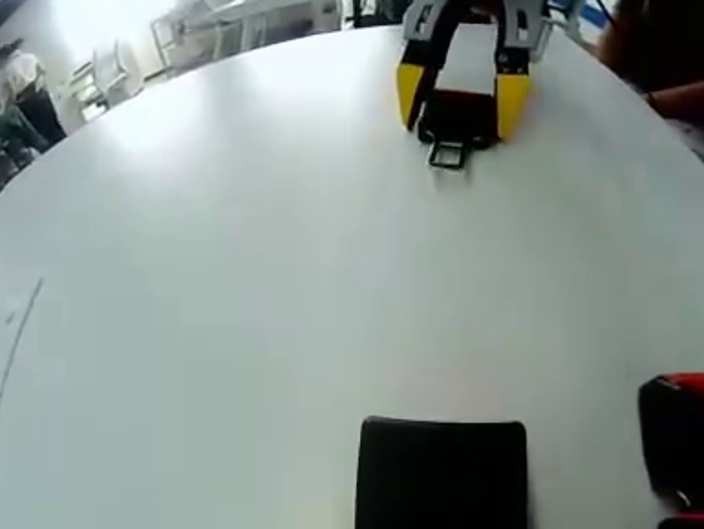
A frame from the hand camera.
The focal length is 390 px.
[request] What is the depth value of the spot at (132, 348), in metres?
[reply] 0.186 metres
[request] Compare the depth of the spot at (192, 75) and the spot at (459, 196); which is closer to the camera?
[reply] the spot at (459, 196)
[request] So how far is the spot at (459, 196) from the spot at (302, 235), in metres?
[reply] 0.088 metres
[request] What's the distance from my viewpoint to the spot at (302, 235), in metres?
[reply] 0.210 metres
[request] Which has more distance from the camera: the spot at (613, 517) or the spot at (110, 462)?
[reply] the spot at (110, 462)
